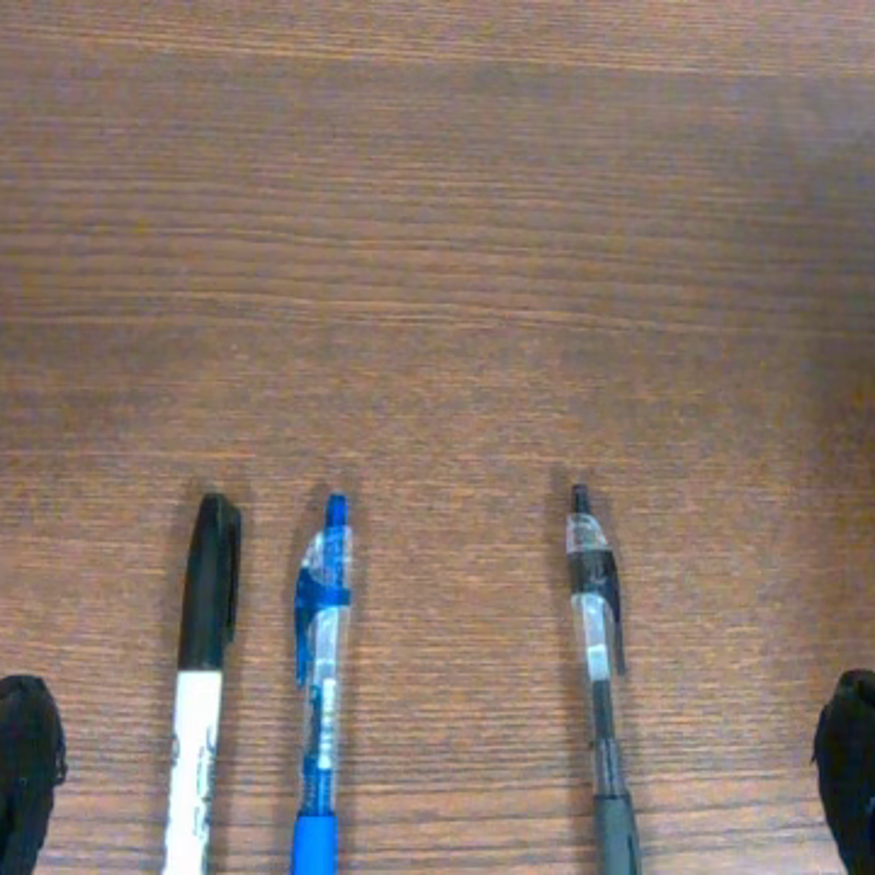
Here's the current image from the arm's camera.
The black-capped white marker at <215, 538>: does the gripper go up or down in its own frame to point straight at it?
down
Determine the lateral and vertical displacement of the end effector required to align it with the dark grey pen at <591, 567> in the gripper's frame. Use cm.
4.2 centimeters right and 6.3 centimeters down
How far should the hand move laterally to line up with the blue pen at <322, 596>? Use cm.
3.6 centimeters left
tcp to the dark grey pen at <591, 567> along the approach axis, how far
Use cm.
12.1 centimeters
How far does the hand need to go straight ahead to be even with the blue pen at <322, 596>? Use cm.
11.2 centimeters
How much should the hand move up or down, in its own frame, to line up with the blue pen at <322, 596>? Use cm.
6.7 centimeters down
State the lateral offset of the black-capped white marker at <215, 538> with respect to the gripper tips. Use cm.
6.8 centimeters left
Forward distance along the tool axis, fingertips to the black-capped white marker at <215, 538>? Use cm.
12.3 centimeters
